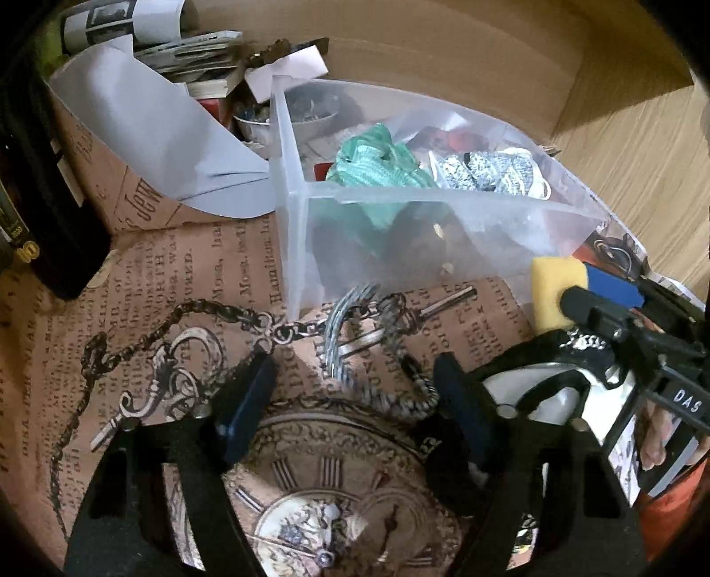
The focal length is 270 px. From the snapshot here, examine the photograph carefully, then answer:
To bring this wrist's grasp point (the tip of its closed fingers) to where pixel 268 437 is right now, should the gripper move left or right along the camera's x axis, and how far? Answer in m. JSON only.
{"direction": "left", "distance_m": 0.036}

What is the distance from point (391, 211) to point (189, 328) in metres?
0.113

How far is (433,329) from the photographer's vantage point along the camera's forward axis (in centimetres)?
14.5

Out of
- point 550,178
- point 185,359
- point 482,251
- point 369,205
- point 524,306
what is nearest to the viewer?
point 369,205

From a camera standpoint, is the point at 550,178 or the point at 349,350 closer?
the point at 349,350

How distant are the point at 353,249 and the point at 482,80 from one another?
0.370m

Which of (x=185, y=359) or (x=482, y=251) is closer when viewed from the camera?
(x=185, y=359)

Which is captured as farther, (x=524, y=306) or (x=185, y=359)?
(x=524, y=306)

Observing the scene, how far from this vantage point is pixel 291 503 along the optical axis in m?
0.081

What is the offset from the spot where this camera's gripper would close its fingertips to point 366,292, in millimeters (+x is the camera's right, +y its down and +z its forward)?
(6, -32, 8)

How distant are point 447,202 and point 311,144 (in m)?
0.178

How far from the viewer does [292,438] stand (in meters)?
0.100

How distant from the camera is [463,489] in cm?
7.6

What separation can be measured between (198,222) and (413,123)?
8.37 inches

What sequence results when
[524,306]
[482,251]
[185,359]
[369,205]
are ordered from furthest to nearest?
[524,306] → [482,251] → [185,359] → [369,205]

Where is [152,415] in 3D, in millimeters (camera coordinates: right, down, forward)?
(-93, 59, 89)

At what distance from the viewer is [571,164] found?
0.328 meters

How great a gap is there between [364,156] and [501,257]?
0.332 ft

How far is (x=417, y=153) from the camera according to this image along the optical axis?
268 millimetres

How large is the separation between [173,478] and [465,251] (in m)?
0.177

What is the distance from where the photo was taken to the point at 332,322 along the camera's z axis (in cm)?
13.7

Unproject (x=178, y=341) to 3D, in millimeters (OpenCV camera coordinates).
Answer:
(-89, 28, 115)

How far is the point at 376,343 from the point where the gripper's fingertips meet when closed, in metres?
0.014

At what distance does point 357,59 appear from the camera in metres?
0.236

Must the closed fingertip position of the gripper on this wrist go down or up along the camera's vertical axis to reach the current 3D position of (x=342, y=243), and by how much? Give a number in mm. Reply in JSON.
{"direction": "up", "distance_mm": 50}

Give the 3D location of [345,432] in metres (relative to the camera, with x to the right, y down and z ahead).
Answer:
(-0.004, 0.063, 0.106)

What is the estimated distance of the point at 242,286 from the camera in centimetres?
14.3
